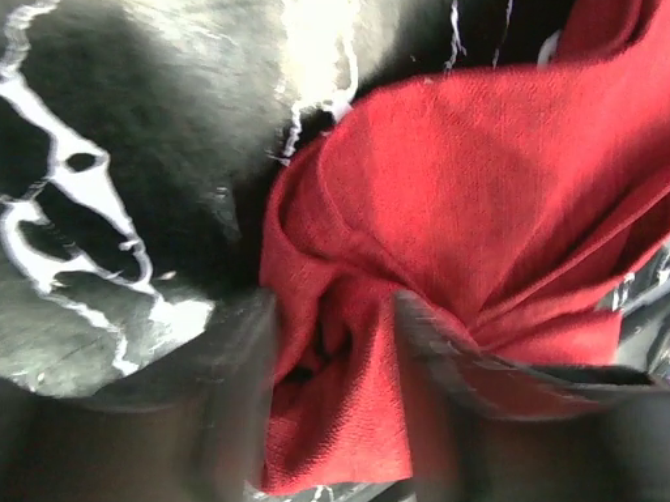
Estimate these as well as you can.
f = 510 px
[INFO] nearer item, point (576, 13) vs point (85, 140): point (85, 140)
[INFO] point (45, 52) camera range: 94 mm
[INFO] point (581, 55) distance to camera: 169 mm
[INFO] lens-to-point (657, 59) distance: 197 mm
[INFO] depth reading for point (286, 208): 140 mm
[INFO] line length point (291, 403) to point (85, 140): 93 mm
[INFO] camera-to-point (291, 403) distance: 154 mm
